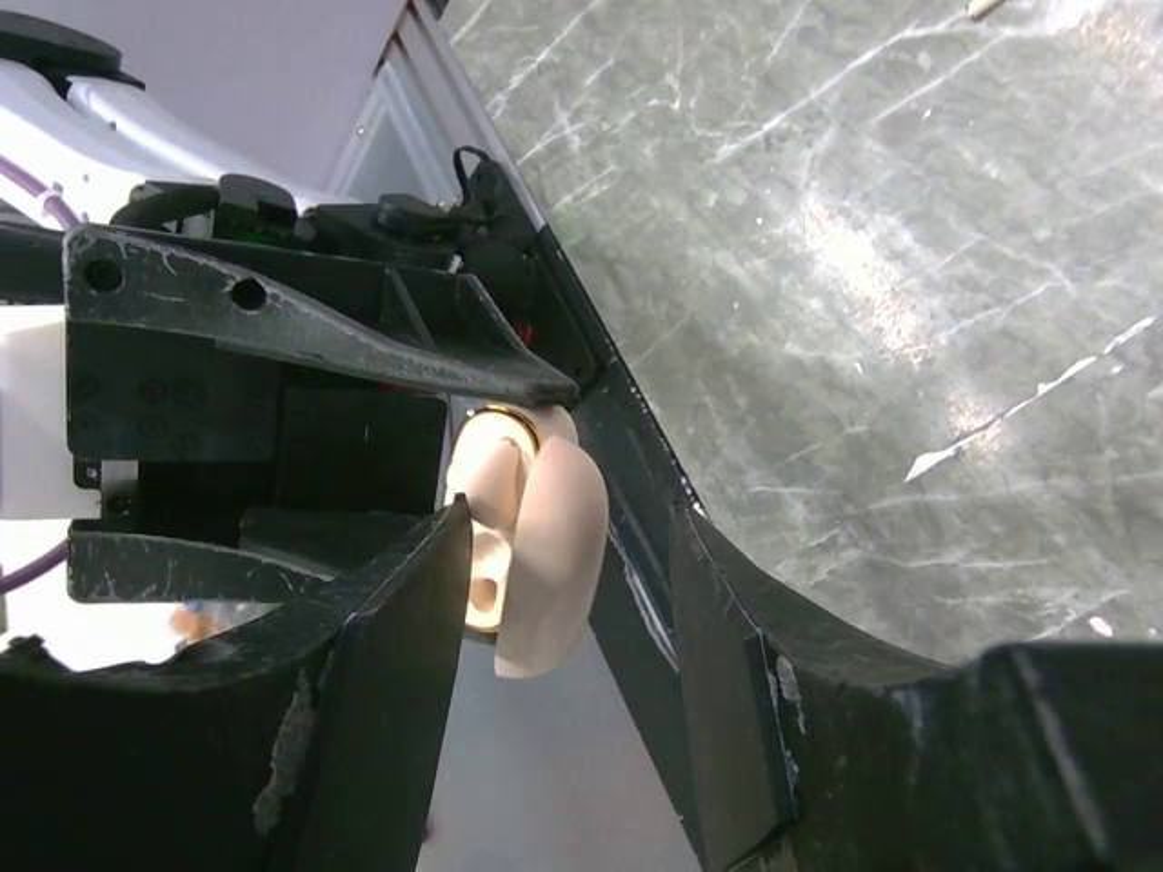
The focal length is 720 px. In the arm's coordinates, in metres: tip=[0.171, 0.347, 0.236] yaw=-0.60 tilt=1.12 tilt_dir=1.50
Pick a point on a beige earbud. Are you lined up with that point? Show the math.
Beige earbud: pixel (531, 485)
Spot straight below the gripper: (569, 520)
Gap right in the image ≈ -0.005 m
Gap up in the image ≈ 0.007 m
Image right, in the arm's axes = (cos(yaw), sin(yaw)) = (cos(-0.60), sin(-0.60)) = (0.825, -0.565)
Image up, in the arm's axes = (-sin(yaw), cos(yaw)) = (0.565, 0.825)
Move = gap right * image right + gap up * image up = -0.005 * (0.825, -0.565) + 0.007 * (0.565, 0.825) = (0.000, 0.009) m
Target = tip + move = (0.171, 0.347) + (0.000, 0.009) = (0.171, 0.356) m
Distance to move = sqrt(0.000^2 + 0.009^2) = 0.009 m
Lined up (within 0.02 m)? 0.009 < 0.02, so yes
